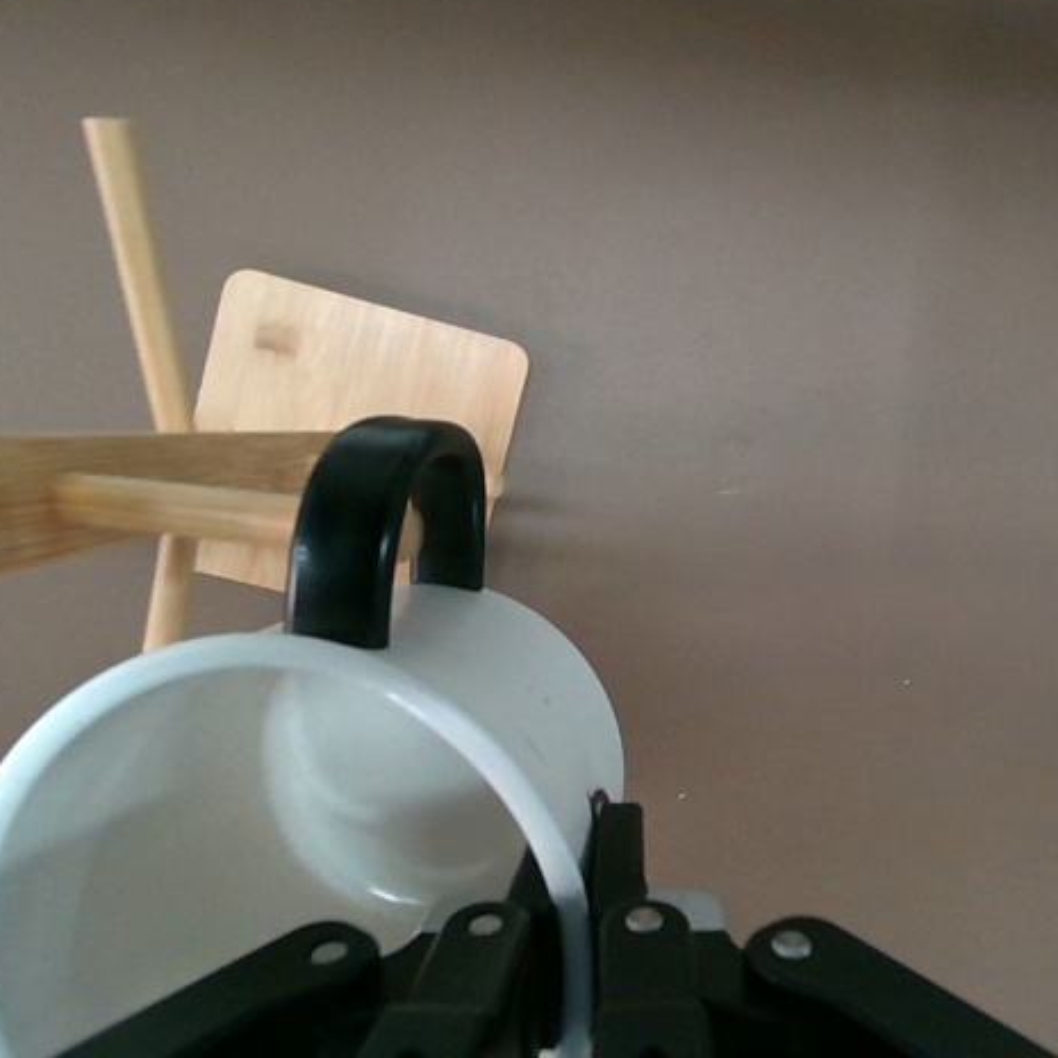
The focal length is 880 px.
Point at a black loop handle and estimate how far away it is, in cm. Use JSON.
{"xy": [383, 465], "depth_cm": 14.0}
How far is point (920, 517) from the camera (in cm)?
50.4
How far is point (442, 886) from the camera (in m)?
0.21
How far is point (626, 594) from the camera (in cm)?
49.3
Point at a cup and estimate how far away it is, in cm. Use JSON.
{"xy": [358, 767], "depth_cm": 20.2}
